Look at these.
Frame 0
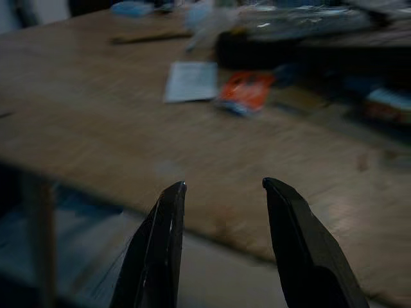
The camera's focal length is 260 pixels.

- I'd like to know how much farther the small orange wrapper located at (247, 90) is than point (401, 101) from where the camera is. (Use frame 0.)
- 0.063 m
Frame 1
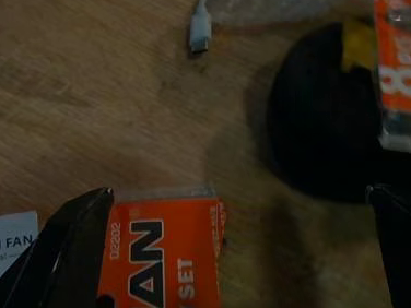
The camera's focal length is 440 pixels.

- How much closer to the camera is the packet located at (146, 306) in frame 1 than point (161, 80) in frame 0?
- 0.208 m
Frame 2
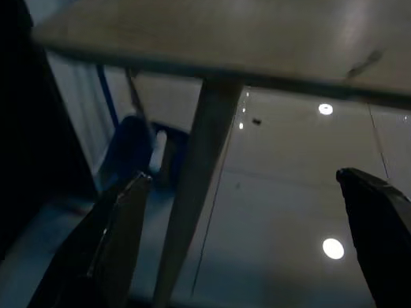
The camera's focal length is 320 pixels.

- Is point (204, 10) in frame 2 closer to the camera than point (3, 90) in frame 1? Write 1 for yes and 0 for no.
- 0
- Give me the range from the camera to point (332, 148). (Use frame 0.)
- 0.230 m
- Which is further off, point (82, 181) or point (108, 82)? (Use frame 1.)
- point (108, 82)
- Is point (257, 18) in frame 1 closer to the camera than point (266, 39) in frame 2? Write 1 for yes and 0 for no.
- 1
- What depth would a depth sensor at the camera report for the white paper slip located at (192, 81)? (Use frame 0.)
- 0.318 m
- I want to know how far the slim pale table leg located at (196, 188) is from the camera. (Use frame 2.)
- 0.464 m
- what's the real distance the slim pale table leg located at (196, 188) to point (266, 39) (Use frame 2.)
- 0.256 m
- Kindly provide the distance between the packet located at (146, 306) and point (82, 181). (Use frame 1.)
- 0.053 m
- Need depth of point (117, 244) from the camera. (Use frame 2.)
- 0.081 m
